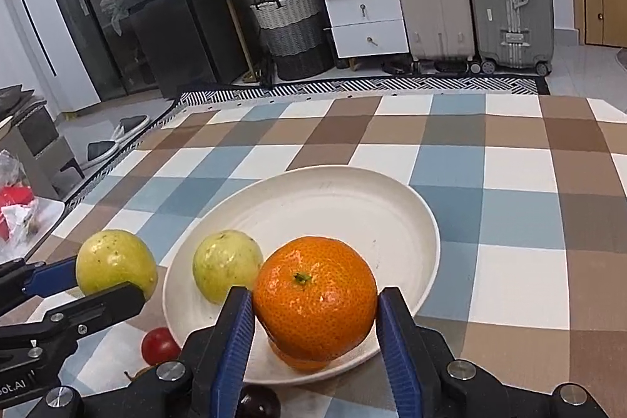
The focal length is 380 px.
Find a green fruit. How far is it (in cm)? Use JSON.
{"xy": [228, 258], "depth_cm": 27.6}
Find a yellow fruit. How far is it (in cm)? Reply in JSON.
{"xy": [113, 256], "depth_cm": 18.7}
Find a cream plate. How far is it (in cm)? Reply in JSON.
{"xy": [360, 208], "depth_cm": 34.8}
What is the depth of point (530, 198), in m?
0.309
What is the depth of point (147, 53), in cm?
233.8
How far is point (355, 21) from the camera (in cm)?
183.7
